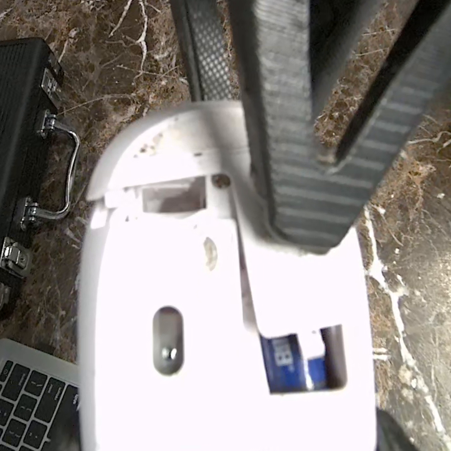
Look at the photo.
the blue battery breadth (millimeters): 11
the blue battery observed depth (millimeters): 77
